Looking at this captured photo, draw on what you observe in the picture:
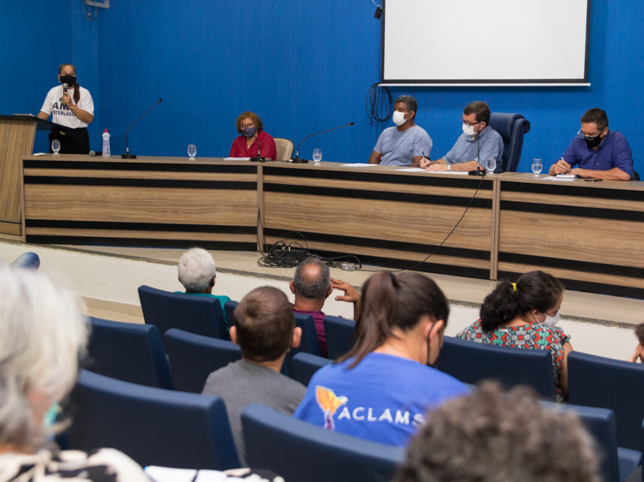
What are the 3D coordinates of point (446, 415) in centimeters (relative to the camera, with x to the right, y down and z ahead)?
(11, 15, 62)

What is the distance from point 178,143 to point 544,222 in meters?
5.19

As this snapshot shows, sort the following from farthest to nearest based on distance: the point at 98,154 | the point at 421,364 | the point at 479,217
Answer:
the point at 98,154, the point at 479,217, the point at 421,364

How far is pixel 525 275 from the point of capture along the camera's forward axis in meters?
2.57

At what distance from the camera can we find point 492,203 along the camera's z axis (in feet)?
15.0

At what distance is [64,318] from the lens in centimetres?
88

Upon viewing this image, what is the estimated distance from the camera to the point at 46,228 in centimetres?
565

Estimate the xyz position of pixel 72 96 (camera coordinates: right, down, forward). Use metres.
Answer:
(-2.29, -1.33, 6.59)

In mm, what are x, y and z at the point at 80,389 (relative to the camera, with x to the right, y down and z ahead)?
(-535, 329, 1590)

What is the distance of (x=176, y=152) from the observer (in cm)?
853

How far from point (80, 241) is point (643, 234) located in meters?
4.05

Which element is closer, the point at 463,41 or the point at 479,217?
the point at 479,217

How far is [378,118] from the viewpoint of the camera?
7.21 meters

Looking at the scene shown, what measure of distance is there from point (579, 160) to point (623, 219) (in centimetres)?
94

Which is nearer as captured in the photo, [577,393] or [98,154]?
[577,393]

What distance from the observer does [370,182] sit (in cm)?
504

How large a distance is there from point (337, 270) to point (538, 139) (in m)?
2.55

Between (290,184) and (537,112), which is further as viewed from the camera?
(537,112)

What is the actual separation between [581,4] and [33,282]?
6.04m

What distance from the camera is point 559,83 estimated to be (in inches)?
244

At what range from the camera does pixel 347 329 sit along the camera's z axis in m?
2.49

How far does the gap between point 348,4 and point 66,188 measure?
3450 mm

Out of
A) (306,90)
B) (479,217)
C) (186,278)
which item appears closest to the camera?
(186,278)
